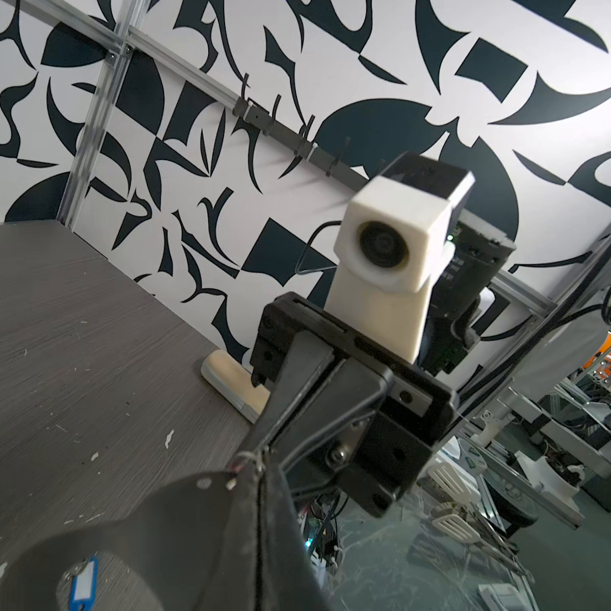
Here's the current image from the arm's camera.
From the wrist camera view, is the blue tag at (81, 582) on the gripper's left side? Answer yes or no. Yes.
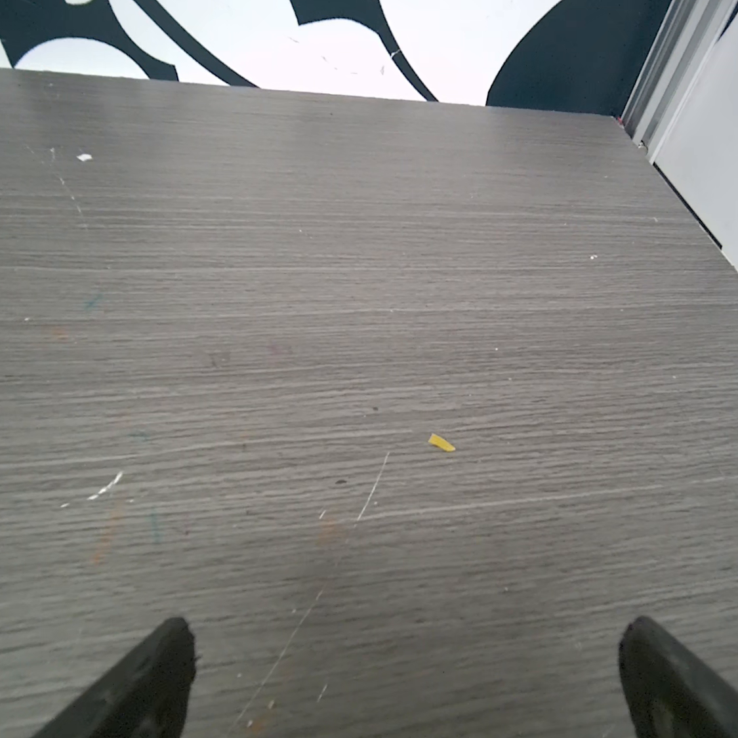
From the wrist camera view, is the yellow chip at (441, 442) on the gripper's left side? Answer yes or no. No.
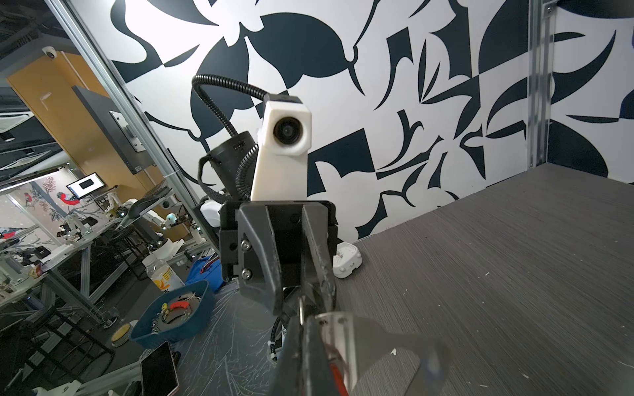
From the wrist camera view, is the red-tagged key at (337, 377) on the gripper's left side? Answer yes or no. No.
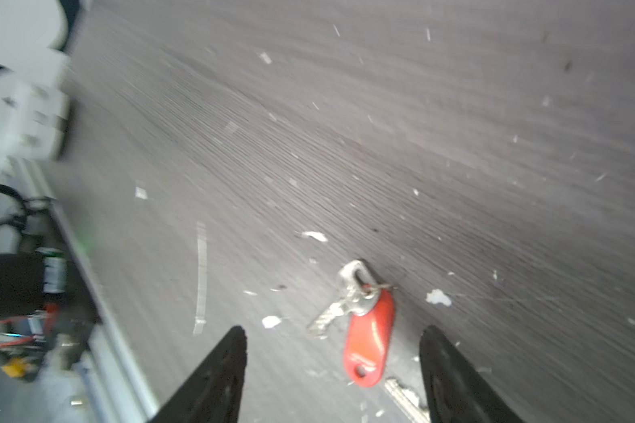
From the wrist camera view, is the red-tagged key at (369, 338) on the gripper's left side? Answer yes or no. No.
